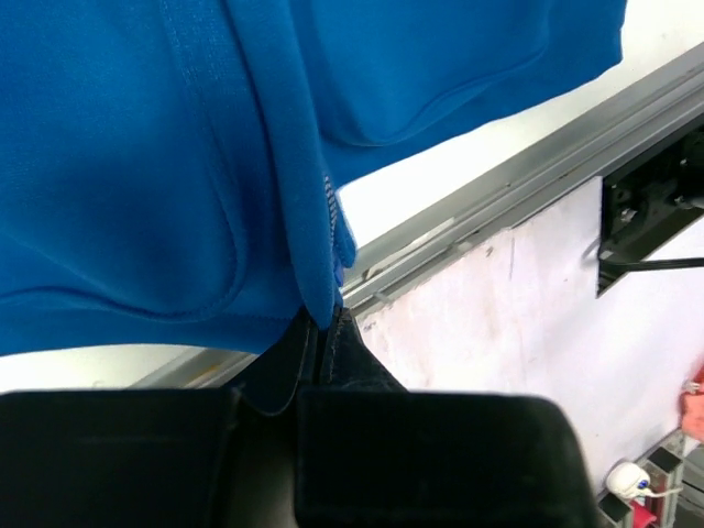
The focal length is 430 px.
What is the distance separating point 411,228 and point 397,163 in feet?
0.14

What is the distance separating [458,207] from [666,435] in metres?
0.60

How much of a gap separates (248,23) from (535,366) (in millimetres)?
356

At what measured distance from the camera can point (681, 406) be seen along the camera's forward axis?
23.86 inches

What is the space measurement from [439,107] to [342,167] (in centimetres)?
5.8

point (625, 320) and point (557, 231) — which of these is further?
point (625, 320)

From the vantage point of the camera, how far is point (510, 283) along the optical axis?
12.46 inches

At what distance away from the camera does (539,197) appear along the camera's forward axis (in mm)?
301

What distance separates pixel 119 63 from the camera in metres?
0.13

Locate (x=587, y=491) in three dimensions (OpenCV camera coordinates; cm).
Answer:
(1.8, 1.6, 3.1)

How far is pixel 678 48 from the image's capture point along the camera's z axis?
0.31m

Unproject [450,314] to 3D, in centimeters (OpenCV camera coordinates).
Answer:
(7.3, 3.2, 29.7)

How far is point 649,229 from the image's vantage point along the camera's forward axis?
0.37 meters

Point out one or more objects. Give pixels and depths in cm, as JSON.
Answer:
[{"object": "jacket", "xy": [132, 166], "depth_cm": 13.5}, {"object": "aluminium rail", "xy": [496, 187], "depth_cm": 27.8}]

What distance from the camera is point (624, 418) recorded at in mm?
526

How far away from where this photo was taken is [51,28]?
122 millimetres

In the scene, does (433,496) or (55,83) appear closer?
(433,496)

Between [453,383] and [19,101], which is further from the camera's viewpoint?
[453,383]
